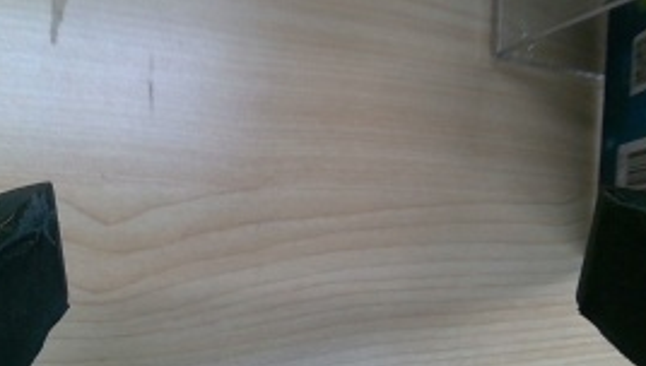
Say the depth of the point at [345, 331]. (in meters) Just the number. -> 0.217
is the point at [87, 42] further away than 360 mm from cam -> no
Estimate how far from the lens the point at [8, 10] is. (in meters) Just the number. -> 0.174
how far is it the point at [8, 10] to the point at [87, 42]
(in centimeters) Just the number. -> 2.8
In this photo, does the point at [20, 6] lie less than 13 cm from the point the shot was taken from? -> no
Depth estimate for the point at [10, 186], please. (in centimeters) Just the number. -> 17.1
